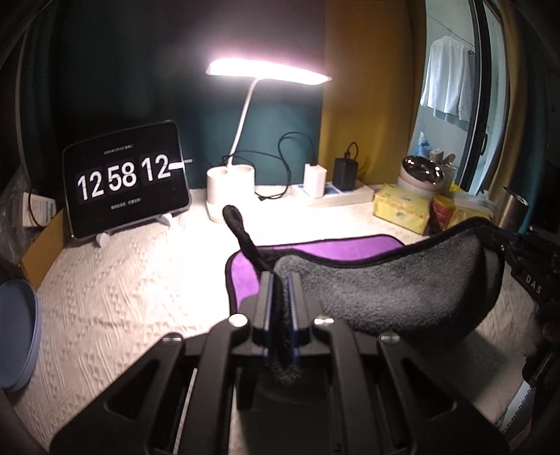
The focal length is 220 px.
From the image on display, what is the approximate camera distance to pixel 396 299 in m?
0.123

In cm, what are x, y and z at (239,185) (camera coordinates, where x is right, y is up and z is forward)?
(-7.1, 7.6, 39.0)

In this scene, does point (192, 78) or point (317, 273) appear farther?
point (192, 78)

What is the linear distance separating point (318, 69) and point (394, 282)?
1.350 ft

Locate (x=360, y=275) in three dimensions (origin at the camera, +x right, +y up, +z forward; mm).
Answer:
(60, -36, 144)

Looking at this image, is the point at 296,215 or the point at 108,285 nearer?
the point at 108,285

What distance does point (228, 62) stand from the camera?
168 millimetres

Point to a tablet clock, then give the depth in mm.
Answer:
[126,179], 305 mm

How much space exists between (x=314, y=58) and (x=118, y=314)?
526mm

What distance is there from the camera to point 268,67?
193mm

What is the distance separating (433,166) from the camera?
42.4 cm

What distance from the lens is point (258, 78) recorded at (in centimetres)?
24.5

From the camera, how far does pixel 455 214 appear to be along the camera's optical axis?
1.154 ft

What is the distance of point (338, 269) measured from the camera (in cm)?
14.9

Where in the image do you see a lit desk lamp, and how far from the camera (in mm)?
(228, 189), 384 mm

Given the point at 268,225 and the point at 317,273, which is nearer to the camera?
the point at 317,273

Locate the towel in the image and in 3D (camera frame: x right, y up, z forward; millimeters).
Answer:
[403, 291], at (89, -46, 129)

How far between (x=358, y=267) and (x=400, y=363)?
10.3cm

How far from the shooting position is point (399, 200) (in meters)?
0.375

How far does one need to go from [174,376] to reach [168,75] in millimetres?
444
